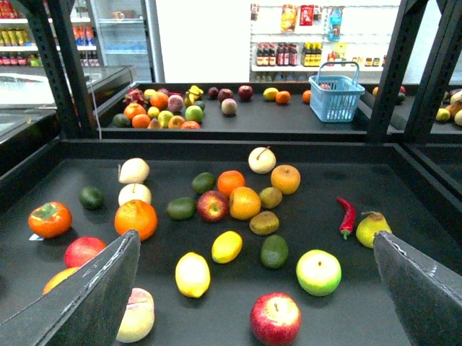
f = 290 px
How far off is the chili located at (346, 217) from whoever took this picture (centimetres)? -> approximately 72.8 cm
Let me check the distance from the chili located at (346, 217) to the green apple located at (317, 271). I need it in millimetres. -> approximately 240 mm
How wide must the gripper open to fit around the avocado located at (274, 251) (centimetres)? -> approximately 5.7 cm
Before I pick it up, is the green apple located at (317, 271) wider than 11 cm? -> no
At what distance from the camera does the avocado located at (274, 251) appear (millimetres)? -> approximately 600 mm
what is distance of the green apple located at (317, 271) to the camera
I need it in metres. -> approximately 0.540 m
